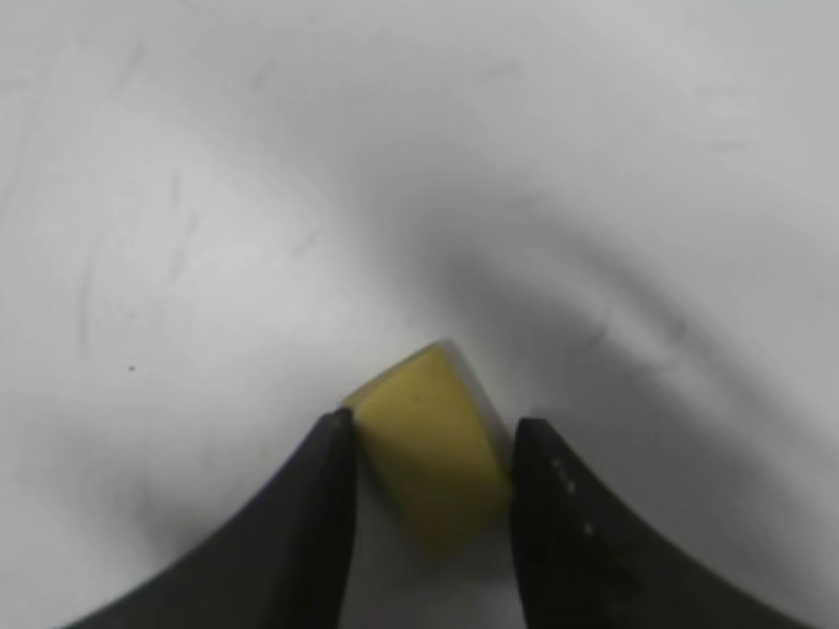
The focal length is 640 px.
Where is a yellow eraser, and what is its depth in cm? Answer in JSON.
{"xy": [426, 444], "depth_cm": 11.1}
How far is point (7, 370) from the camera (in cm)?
12.4
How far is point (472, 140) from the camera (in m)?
0.122
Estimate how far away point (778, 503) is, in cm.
12.8
